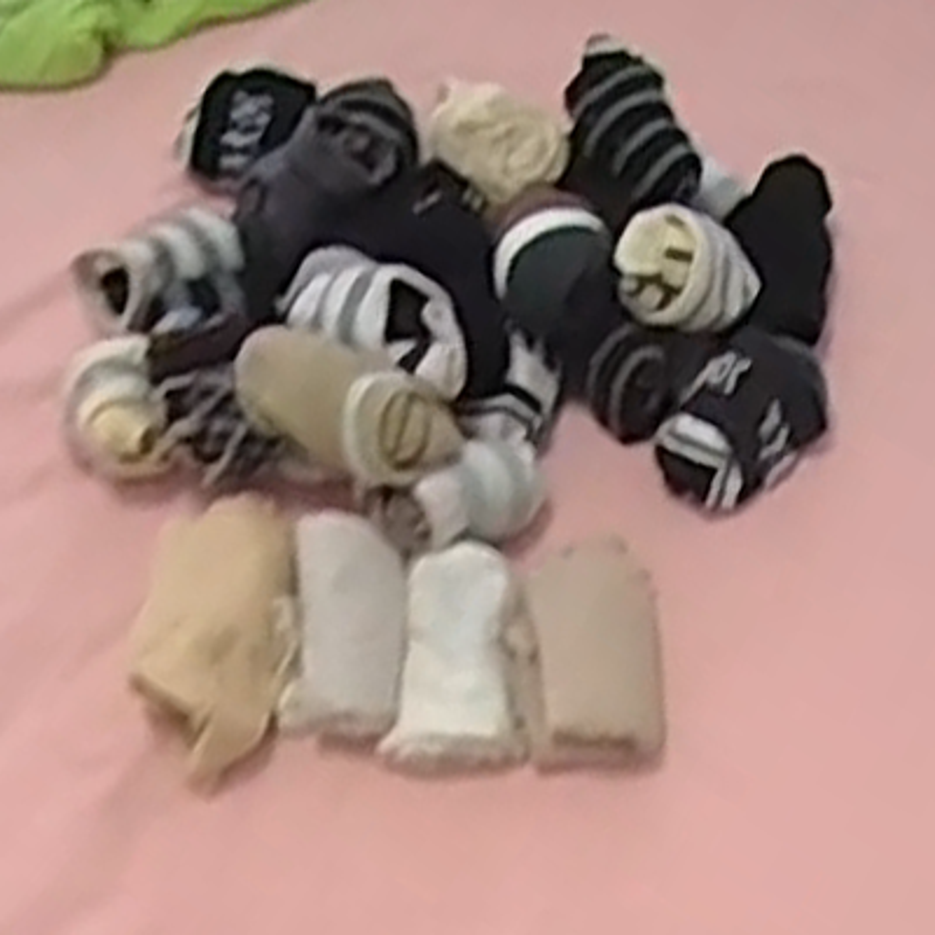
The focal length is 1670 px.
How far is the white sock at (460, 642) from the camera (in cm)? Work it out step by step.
Edges: (453, 544), (467, 769)
Real size ≈ 10.5 cm
Apparent size = sqrt((467 - 453)^2 + (769 - 544)^2) = 225 px
Distance = focal length * real size / apparent size = 1670 * 10.5 / 225 = 77.9 cm
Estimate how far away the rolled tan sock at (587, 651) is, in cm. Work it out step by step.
Edges: (589, 539), (605, 764)
Real size ≈ 10.6 cm
Apparent size = sqrt((605 - 589)^2 + (764 - 539)^2) = 226 px
Distance = focal length * real size / apparent size = 1670 * 10.6 / 226 = 78.3 cm
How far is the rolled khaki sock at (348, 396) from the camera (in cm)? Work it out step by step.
Edges: (236, 356), (455, 454)
Real size ≈ 11.2 cm
Apparent size = sqrt((455 - 236)^2 + (454 - 356)^2) = 240 px
Distance = focal length * real size / apparent size = 1670 * 11.2 / 240 = 77.9 cm
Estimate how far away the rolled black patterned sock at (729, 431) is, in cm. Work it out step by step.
Edges: (810, 347), (672, 492)
Real size ≈ 10.1 cm
Apparent size = sqrt((810 - 672)^2 + (492 - 347)^2) = 200 px
Distance = focal length * real size / apparent size = 1670 * 10.1 / 200 = 84.3 cm
